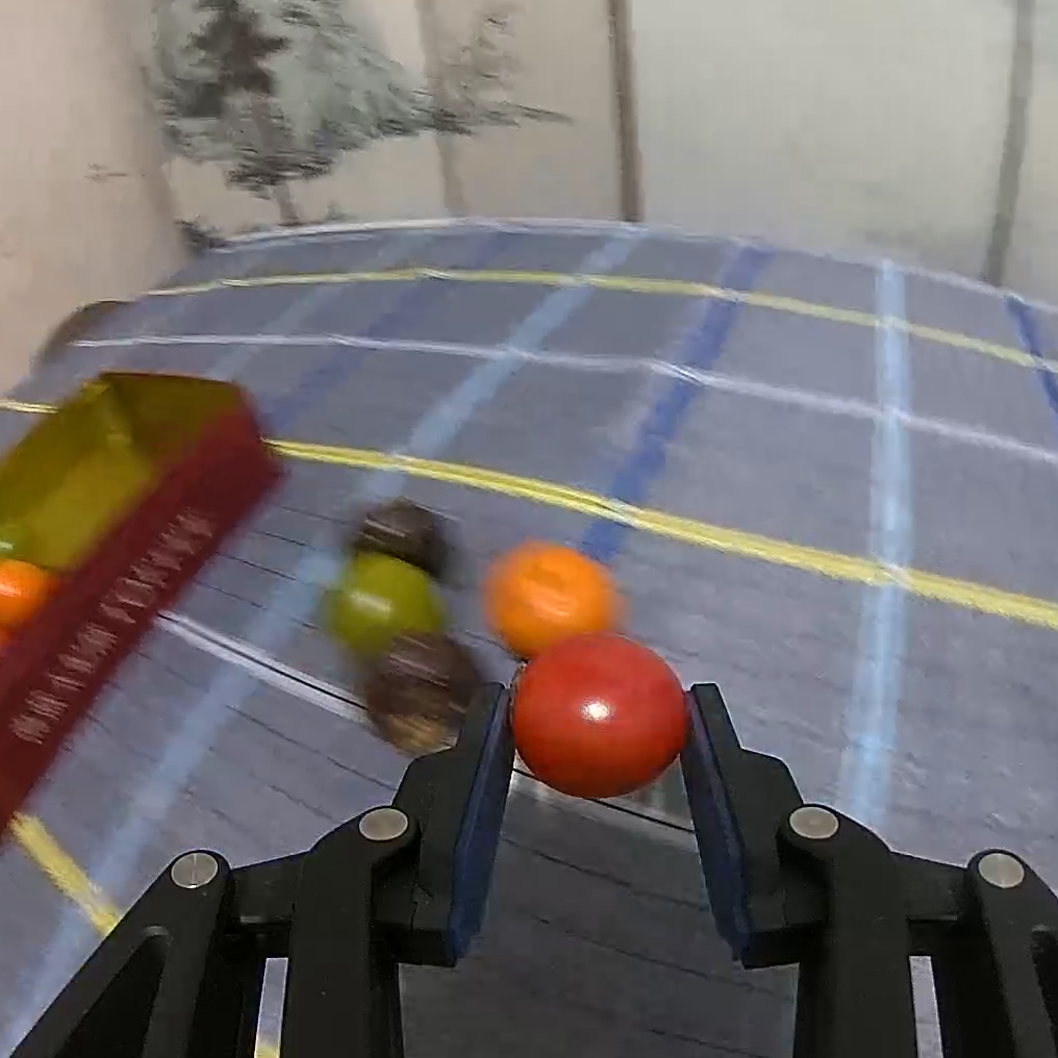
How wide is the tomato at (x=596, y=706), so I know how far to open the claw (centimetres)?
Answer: 3 centimetres
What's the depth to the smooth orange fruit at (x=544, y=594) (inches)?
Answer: 7 inches
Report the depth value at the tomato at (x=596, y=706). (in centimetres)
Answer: 10 centimetres
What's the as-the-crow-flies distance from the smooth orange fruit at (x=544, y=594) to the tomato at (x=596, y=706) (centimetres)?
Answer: 9 centimetres
